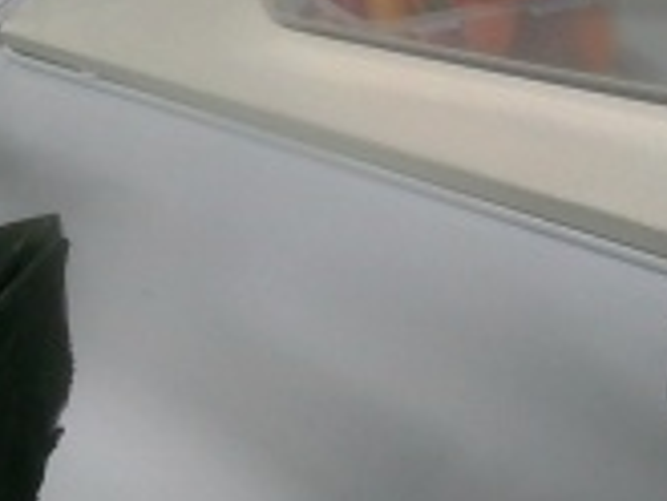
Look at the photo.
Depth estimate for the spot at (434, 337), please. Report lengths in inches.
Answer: 8.0in or so.
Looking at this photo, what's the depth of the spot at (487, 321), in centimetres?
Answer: Around 20.3cm.
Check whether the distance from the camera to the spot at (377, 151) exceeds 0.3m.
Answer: no
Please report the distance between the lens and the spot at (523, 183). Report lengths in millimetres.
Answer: Close to 208mm.
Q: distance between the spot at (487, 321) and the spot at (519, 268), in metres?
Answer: 0.016m
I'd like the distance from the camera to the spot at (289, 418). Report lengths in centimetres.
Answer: It's about 20.0cm away.
